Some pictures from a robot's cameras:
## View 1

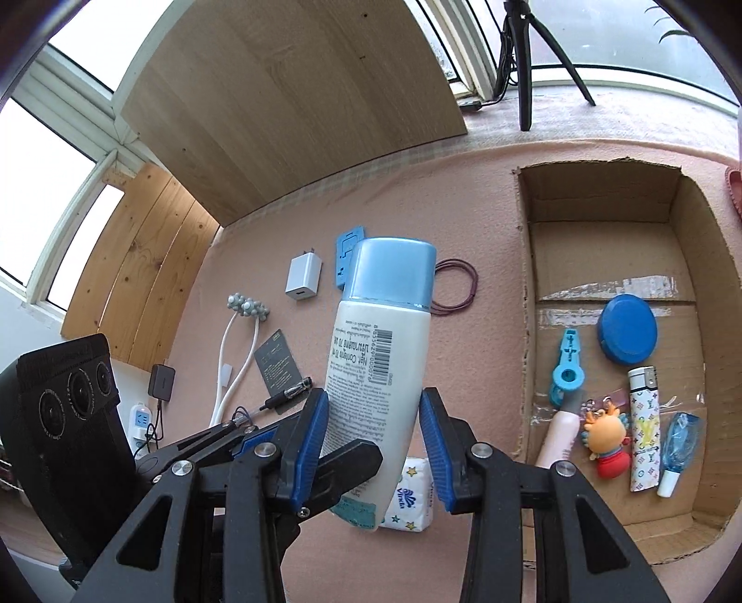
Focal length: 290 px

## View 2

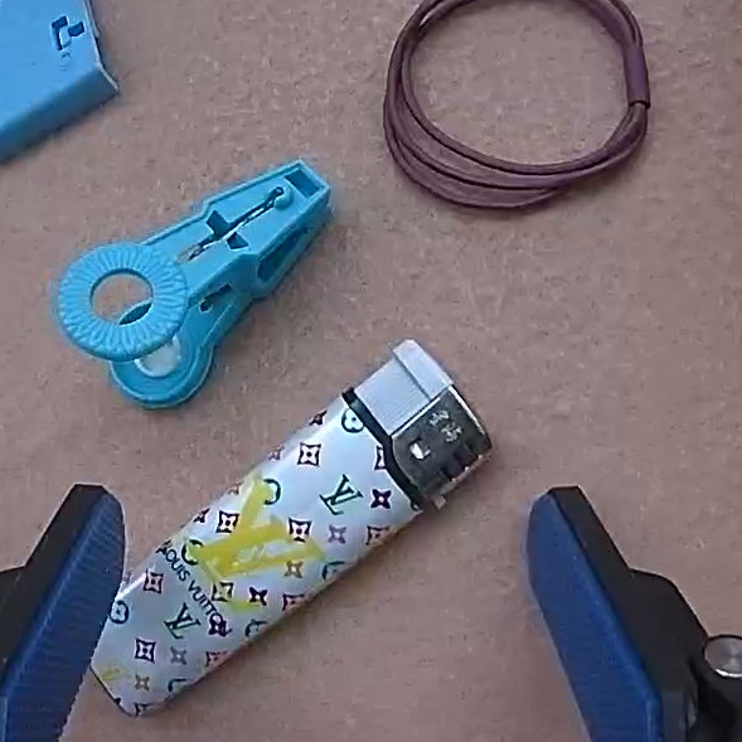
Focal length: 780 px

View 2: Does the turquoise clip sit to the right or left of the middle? left
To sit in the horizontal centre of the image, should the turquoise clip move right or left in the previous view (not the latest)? left
